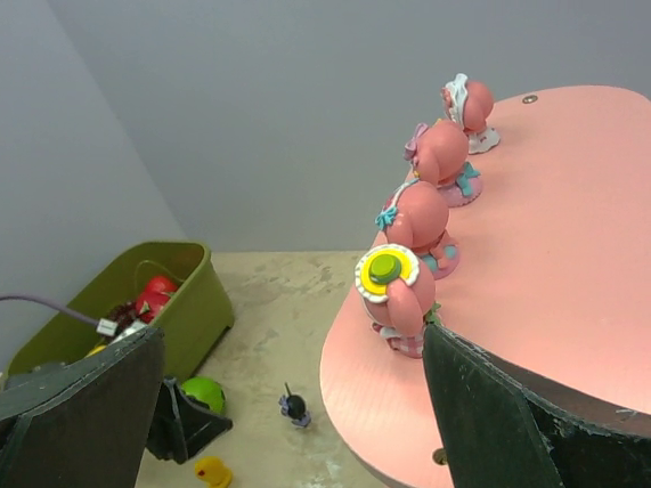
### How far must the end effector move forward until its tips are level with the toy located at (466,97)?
Roughly 24.9 cm ahead of the tips.

